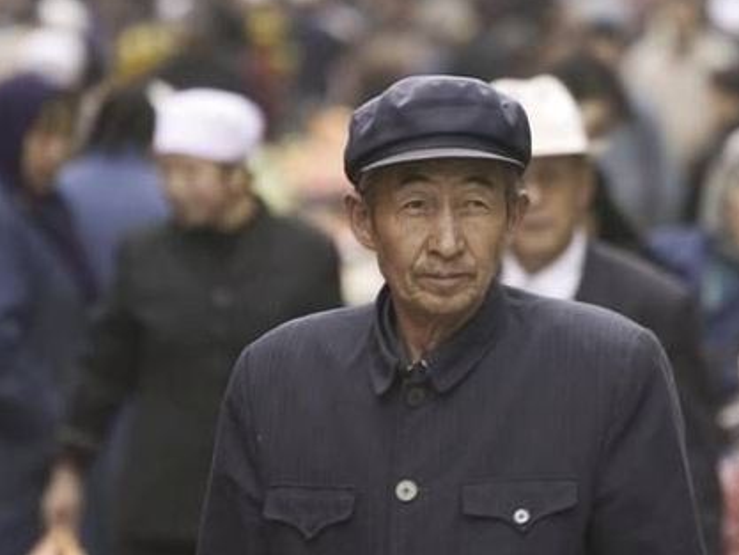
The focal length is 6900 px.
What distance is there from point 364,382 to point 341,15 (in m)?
56.1

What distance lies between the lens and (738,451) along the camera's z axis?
1841 cm

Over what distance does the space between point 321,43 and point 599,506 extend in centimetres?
4898

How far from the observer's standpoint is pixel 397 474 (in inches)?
339

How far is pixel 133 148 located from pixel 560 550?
36.3 feet

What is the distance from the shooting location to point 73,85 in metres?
18.5

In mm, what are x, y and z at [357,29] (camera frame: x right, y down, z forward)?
(-114, -2286, 63577)

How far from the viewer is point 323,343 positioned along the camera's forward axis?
887 centimetres

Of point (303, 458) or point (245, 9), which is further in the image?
point (245, 9)

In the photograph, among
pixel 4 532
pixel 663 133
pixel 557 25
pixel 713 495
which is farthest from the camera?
pixel 557 25

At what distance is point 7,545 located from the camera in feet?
57.6

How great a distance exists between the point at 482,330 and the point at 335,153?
26607mm

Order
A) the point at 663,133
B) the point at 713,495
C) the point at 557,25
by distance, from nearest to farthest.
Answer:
the point at 713,495 < the point at 663,133 < the point at 557,25

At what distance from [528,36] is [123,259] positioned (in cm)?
2883

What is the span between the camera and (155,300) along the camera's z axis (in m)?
15.2

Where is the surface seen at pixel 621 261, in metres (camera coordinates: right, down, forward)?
(0.48, -0.03, 13.27)

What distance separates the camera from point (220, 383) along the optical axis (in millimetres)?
15196

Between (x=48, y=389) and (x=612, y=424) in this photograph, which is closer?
(x=612, y=424)

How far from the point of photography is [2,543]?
1754 cm

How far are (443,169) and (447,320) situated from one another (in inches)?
8.0

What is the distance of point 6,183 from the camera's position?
57.2 ft

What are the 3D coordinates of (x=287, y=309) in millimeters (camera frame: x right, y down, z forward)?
(-178, 70, 15086)

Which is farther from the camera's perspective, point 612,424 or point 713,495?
point 713,495
